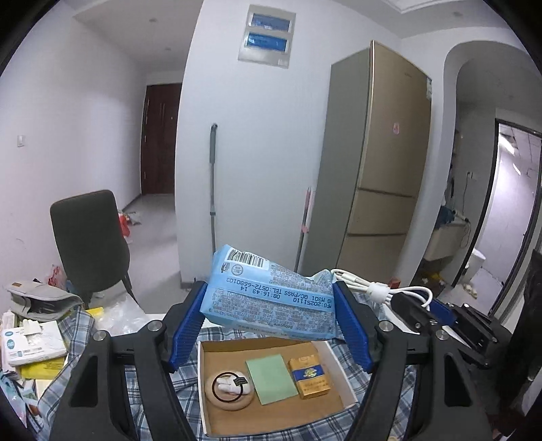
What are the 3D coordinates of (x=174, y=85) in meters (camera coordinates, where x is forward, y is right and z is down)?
(2.800, -1.728, -2.589)

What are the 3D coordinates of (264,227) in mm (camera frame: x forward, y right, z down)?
(1448, -42, -14)

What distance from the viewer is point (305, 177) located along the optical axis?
4.511 feet

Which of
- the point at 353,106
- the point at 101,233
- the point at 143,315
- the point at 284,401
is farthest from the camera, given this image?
the point at 353,106

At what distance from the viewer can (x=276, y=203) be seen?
4.595ft

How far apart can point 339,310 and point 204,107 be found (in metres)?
1.290

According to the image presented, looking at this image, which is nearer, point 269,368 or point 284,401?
point 284,401

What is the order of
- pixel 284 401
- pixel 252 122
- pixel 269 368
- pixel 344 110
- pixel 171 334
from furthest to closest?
1. pixel 252 122
2. pixel 344 110
3. pixel 269 368
4. pixel 284 401
5. pixel 171 334

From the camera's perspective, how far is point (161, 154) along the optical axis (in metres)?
3.281

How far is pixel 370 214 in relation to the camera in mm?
1024

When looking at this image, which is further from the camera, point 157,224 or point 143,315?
point 157,224

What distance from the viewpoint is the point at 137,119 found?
2.702m

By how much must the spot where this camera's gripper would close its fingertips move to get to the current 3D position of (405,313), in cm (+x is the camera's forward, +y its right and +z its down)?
(0.5, 11.1, 3.5)

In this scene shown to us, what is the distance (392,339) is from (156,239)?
249.8 centimetres

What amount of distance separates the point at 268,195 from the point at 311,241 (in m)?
0.462

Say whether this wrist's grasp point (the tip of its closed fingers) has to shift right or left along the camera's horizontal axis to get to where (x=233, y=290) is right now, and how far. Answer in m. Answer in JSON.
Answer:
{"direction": "left", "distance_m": 0.018}

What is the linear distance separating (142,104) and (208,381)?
13.617 feet

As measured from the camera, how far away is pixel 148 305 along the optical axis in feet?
4.179

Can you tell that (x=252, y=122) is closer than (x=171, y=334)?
No

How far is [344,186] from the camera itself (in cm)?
107.6

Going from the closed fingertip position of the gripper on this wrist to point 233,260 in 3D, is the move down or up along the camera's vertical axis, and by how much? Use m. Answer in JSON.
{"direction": "up", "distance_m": 0.018}

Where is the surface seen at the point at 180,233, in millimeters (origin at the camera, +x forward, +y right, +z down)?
(1325, -615, 30)

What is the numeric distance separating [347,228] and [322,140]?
2.122 feet

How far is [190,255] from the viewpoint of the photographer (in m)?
1.411

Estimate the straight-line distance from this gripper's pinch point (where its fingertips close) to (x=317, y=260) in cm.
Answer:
132.2

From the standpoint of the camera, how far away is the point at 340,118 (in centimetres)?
105.2

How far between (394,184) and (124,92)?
11.281 feet
